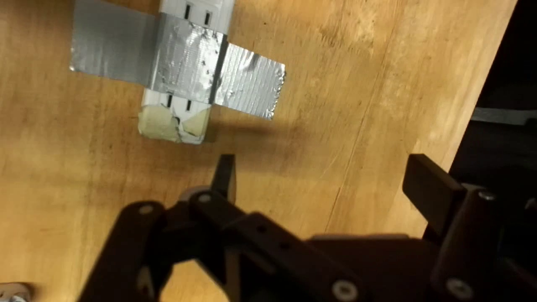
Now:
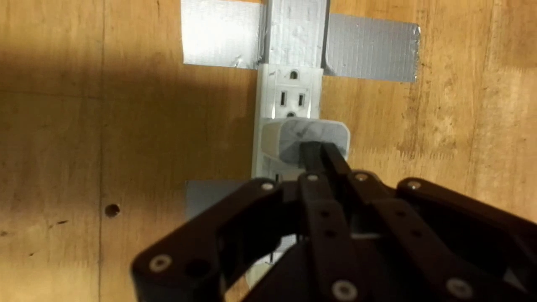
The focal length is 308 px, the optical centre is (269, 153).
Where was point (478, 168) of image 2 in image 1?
[387, 73]
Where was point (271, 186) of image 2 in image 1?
on the gripper
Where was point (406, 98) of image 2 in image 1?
out of view
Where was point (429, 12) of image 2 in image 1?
out of view
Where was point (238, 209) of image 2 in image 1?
on the gripper
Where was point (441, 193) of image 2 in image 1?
on the gripper
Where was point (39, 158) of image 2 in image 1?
out of view
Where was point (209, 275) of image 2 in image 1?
on the gripper
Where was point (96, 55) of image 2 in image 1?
out of view
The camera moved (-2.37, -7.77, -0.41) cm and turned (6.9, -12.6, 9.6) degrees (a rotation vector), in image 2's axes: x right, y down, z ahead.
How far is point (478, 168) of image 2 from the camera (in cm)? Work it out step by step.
Match in image 1: (387, 73)
Lens distortion: small
Corrected for the turn = (387, 73) rotated by (-6.9, 12.6, -9.6) degrees = (454, 79)
Disparity in y = 79 - 168 = -89 px
Pixels from centre = 79 - 153 = -74 px
Depth = (focal length * move down - pixels from centre * move ahead) / disparity = (308 * (-7.77) - (-74) * (-0.41)) / (-89) = (-2393.16 - 30.34) / (-89) = -2423.5 / (-89) = 27.2 cm
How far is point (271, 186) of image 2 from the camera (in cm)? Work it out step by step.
Match in image 1: it moves with the camera, so can't triangulate
Depth ≈ 12.3 cm
